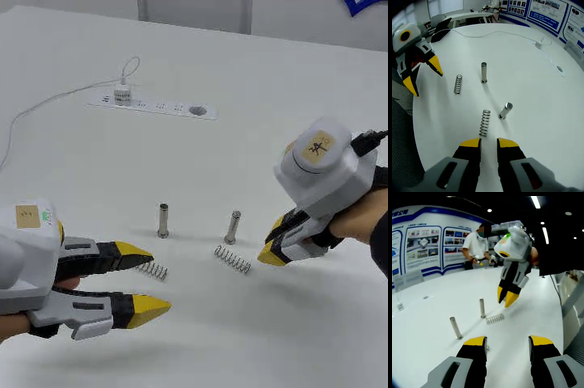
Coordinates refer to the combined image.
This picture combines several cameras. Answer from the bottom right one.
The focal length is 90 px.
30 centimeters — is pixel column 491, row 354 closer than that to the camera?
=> yes
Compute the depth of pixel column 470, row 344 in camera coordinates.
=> Pixel column 470, row 344 sits 8.5 centimeters from the camera.
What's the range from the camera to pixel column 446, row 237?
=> Pixel column 446, row 237 appears at a camera distance of 185.0 centimeters.
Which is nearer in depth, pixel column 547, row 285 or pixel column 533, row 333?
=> Between pixel column 533, row 333 and pixel column 547, row 285, the nearer to the camera turns out to be pixel column 533, row 333.
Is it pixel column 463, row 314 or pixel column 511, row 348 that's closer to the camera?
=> For pixel column 463, row 314 versus pixel column 511, row 348, closer to the camera is pixel column 511, row 348.
